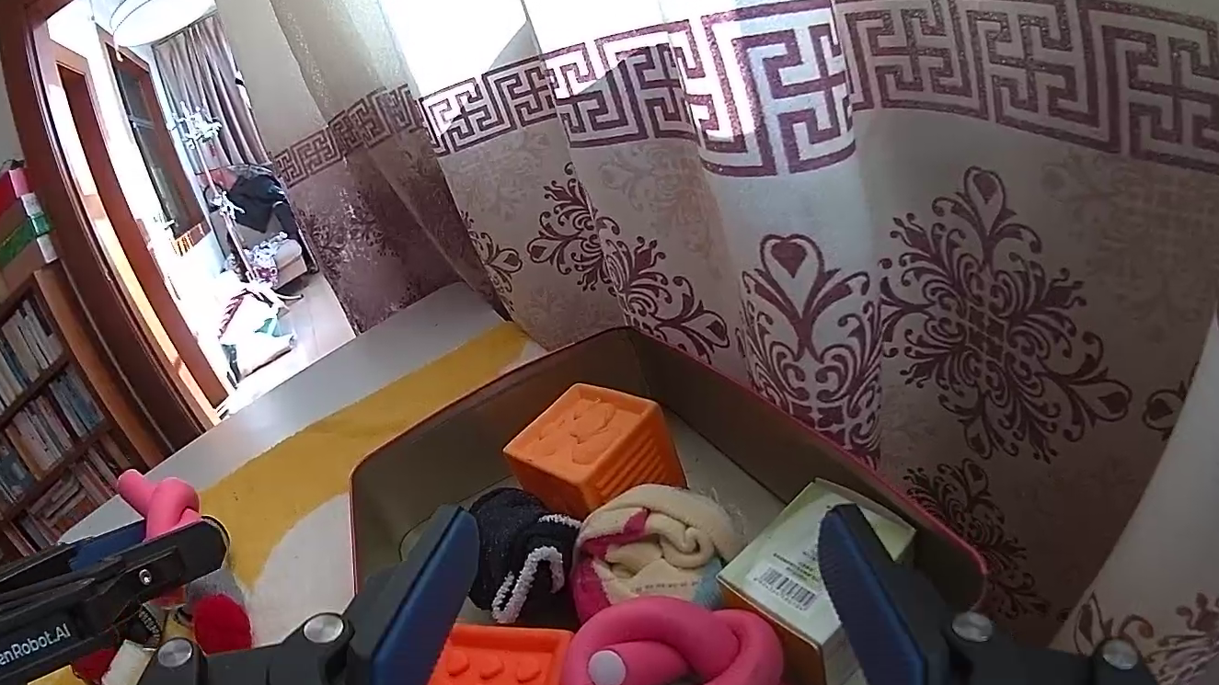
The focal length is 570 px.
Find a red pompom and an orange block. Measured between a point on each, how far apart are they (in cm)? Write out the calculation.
Red pompom: pixel (221, 622), depth ~ 22.6 cm
Orange block: pixel (599, 444), depth ~ 23.2 cm
Gap in the image plane ~ 24.8 cm
Depth gap = 23.2 - 22.6 = 0.6 cm
Total distance = sqrt(gap in the image plane**2 + depth gap**2) = sqrt(24.8**2 + 0.6**2) = 24.8 cm
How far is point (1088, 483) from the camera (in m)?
0.186
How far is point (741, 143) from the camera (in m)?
0.150
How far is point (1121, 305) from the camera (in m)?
0.146
